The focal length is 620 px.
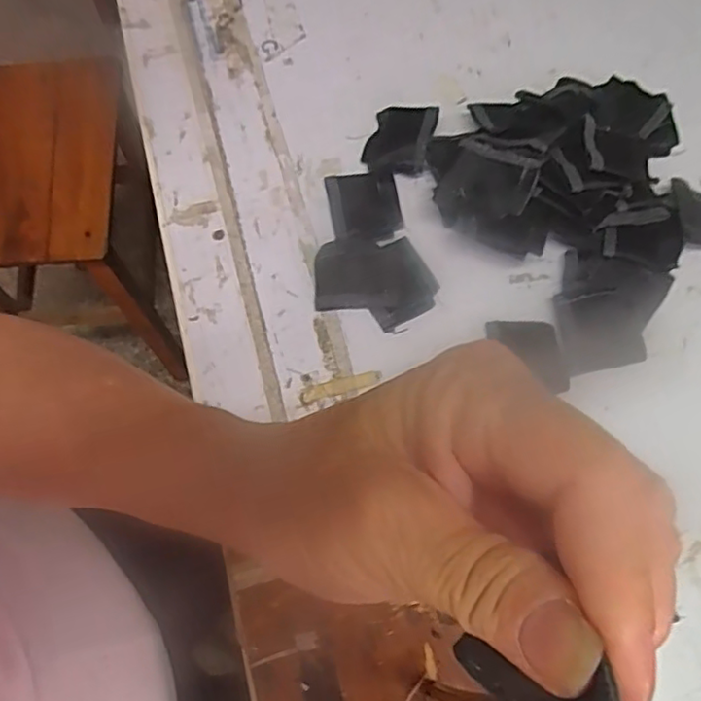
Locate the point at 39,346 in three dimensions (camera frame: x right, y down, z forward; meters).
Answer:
(-0.124, 0.000, 0.252)

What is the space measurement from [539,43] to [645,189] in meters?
0.16

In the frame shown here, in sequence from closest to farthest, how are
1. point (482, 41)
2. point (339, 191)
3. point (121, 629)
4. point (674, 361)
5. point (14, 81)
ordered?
point (121, 629) → point (674, 361) → point (339, 191) → point (482, 41) → point (14, 81)

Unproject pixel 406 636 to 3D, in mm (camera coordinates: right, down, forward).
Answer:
(30, 151, 311)

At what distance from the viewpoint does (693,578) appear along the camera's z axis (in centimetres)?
33.0

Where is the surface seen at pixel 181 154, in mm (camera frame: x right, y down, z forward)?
(-121, -138, 467)

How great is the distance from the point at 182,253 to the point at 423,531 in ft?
1.14

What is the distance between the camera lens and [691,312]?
1.310 feet

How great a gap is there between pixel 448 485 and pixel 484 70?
0.44m

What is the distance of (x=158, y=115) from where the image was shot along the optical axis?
18.97 inches

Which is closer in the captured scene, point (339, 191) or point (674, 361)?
point (674, 361)

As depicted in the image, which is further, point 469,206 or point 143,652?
point 469,206

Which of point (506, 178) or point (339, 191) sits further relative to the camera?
point (339, 191)

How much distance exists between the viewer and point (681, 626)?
12.51 inches

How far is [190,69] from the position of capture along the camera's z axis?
50.5cm

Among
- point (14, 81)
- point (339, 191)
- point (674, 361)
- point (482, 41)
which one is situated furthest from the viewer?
point (14, 81)

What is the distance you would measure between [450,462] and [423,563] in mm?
23

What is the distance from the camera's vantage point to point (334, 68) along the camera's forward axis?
495mm

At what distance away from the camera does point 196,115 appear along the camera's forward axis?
1.575ft

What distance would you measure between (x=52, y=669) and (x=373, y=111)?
406 millimetres

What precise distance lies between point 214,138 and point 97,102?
492mm

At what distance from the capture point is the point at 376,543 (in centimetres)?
11.8

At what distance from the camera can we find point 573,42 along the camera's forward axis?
0.50m
